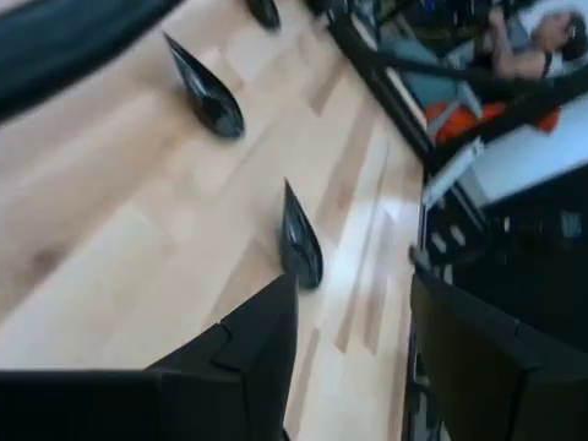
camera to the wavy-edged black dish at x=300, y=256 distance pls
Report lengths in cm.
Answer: It's 35.2 cm away.
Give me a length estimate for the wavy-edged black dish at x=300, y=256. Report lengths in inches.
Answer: It measures roughly 3.9 in.
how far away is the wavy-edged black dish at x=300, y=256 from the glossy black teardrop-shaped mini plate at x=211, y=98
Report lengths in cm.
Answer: That's roughly 15.6 cm.
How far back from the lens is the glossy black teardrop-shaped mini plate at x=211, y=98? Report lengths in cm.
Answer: Its depth is about 33.7 cm.
